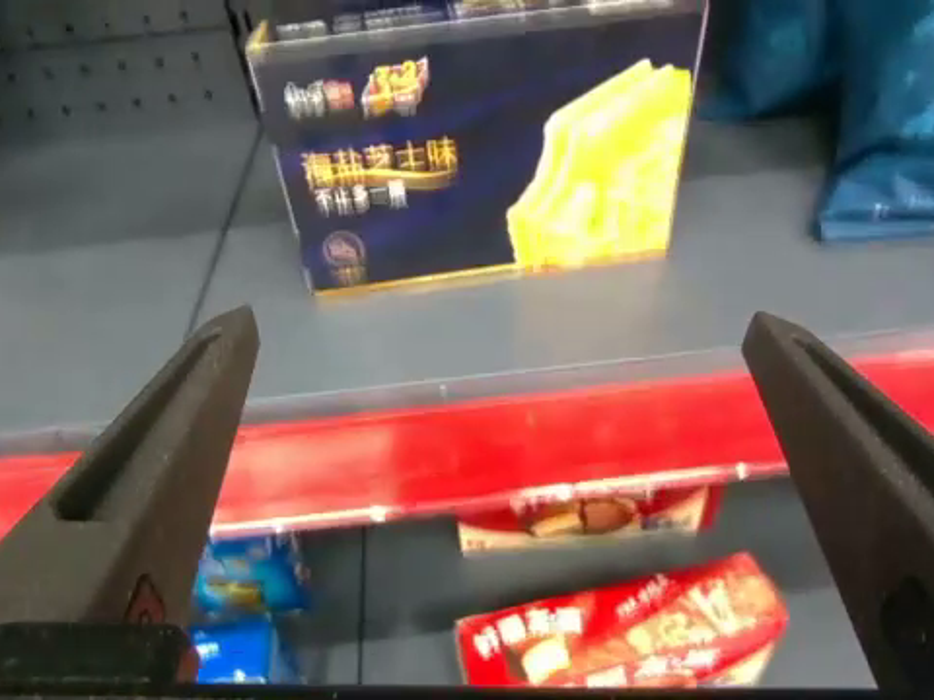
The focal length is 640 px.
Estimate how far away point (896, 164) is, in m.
0.281
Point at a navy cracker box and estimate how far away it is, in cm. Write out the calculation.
Position in the image: (477, 117)
Edge pixels: (273, 145), (683, 145)
Span in pixels = 683 − 273 = 410 px
Actual span ≈ 17.1 cm
Depth = focal length × actual span ÷ span in pixels = 640 × 17.1 ÷ 410 = 26.7 cm
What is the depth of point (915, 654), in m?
0.077
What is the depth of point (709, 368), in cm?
24.4
